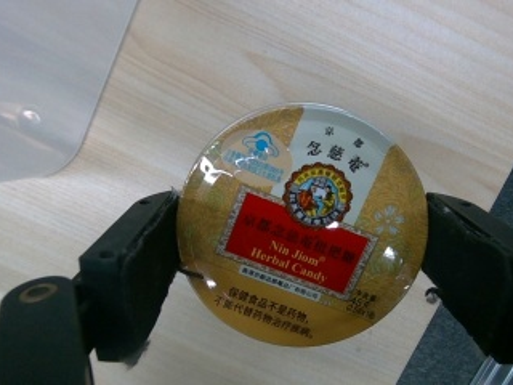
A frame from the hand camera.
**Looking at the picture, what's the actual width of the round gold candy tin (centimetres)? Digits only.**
6.3

